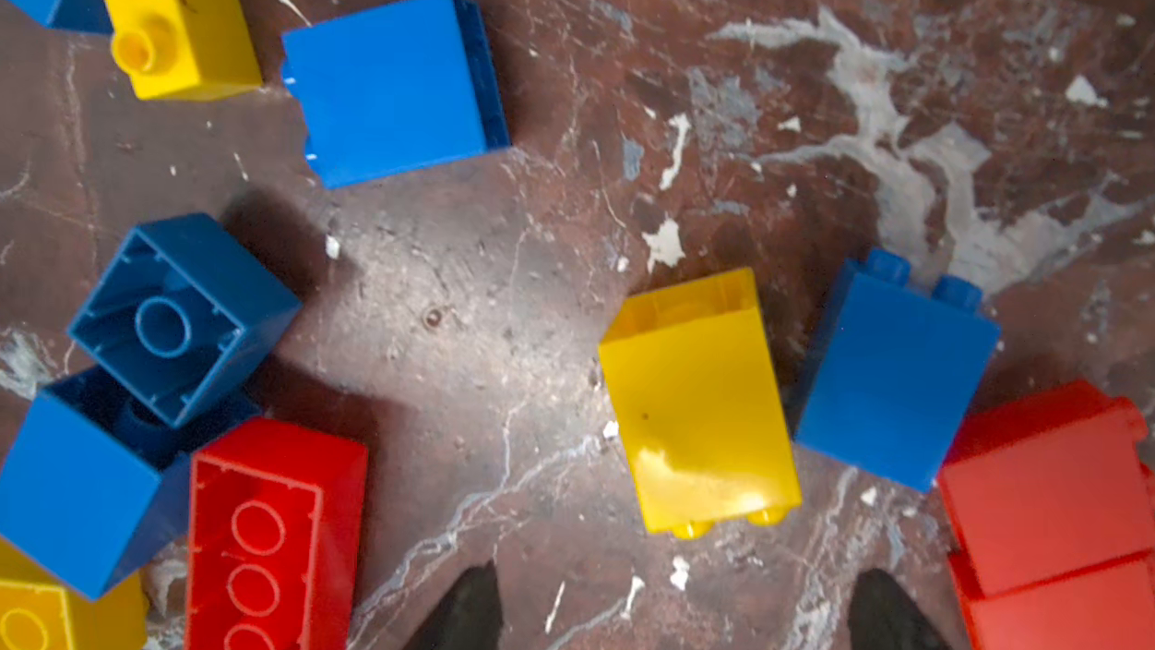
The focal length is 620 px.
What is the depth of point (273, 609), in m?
0.151
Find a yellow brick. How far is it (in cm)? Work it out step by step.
Position in the image: (685, 348)
Edges: (620, 426), (778, 391)
Size in the image = sqrt((778 - 620)**2 + (426 - 391)**2) = 162 px
True size ~ 3.1 cm
Distance = focal length * true size / size in the image = 620 * 3.1 / 162 = 11.9 cm
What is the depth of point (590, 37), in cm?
14.0
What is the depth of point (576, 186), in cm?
14.6
